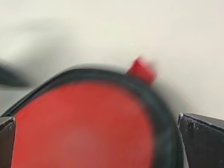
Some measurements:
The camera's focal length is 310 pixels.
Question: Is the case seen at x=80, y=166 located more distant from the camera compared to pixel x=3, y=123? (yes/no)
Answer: yes

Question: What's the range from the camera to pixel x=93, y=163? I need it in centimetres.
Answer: 21.0 cm

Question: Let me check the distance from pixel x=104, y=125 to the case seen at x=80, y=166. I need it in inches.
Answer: 1.3 in

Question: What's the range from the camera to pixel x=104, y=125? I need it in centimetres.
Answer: 22.5 cm

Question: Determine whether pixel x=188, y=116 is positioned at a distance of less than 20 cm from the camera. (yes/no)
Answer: yes

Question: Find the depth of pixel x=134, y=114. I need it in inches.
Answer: 8.6 in

